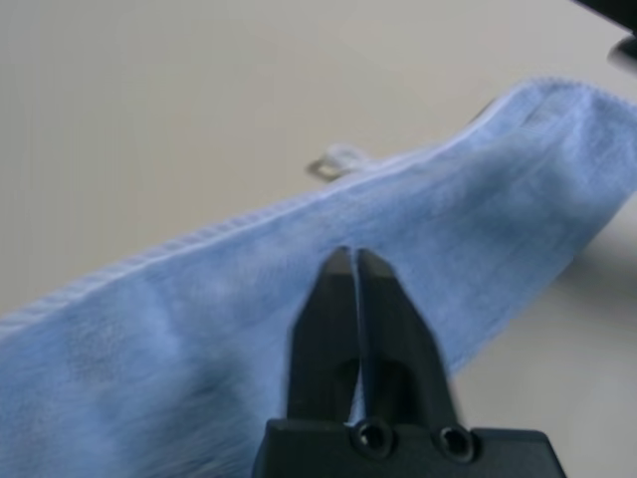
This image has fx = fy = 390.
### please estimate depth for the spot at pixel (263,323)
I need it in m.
0.157

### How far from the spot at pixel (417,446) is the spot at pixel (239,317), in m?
0.105

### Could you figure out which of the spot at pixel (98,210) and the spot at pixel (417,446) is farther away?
spot at pixel (98,210)

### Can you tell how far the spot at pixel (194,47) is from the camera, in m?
0.259

